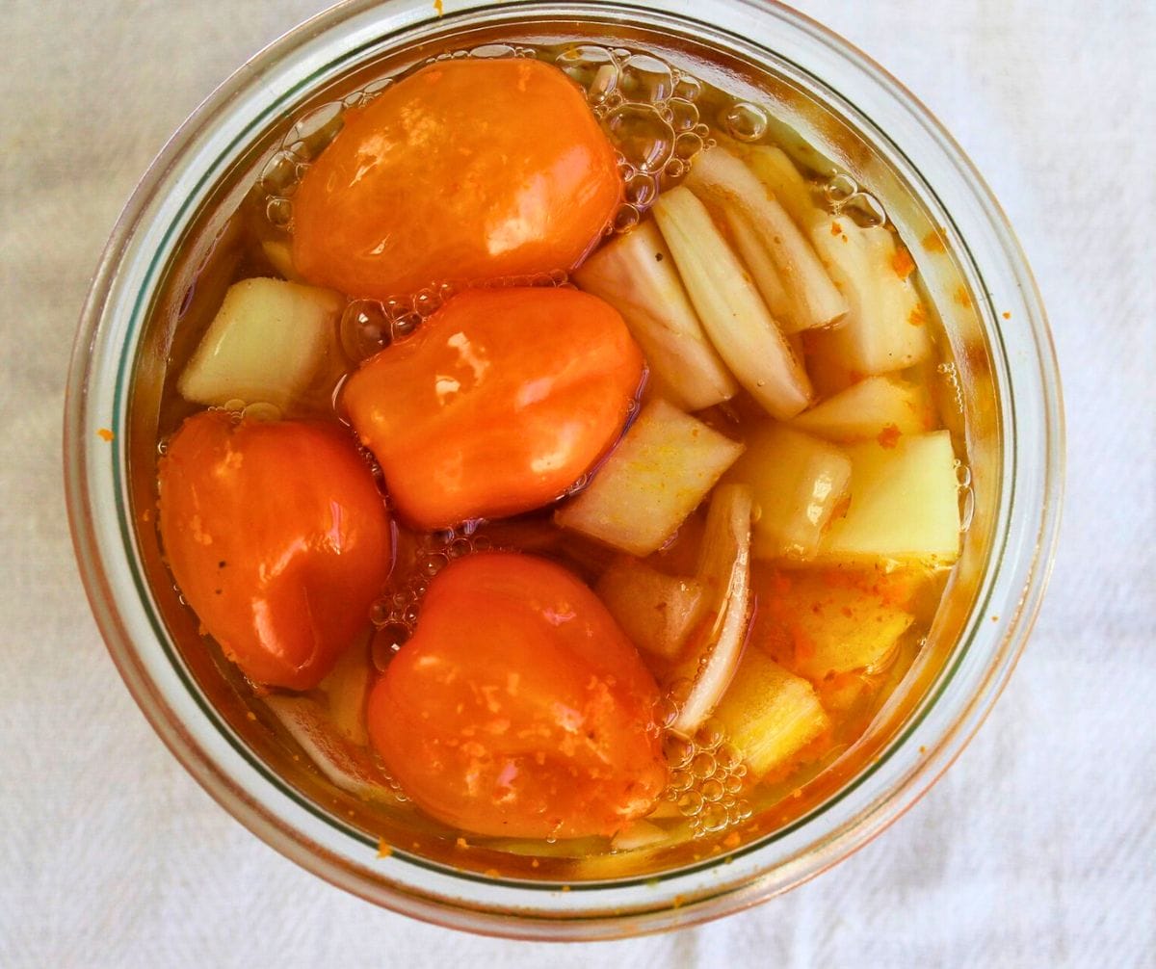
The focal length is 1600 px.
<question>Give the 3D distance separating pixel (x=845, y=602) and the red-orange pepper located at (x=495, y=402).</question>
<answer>2.1 inches</answer>
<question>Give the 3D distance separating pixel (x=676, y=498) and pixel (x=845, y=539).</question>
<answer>0.8 inches</answer>
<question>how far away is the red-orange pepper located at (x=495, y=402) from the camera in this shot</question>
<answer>6.9 inches</answer>
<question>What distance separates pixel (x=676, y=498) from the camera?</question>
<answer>7.6 inches</answer>
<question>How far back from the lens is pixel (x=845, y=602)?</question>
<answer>7.7 inches</answer>
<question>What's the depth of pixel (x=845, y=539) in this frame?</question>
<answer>7.6 inches</answer>
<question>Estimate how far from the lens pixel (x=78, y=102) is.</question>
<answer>8.4 inches</answer>
